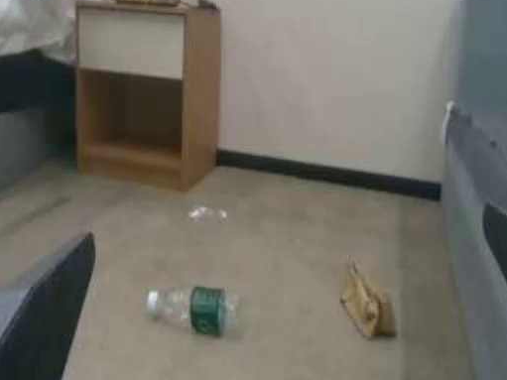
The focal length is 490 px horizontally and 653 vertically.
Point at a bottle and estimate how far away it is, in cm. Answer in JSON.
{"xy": [207, 311], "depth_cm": 88.8}
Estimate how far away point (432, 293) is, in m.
1.111
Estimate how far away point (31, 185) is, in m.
1.535
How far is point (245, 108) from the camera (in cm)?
183.3
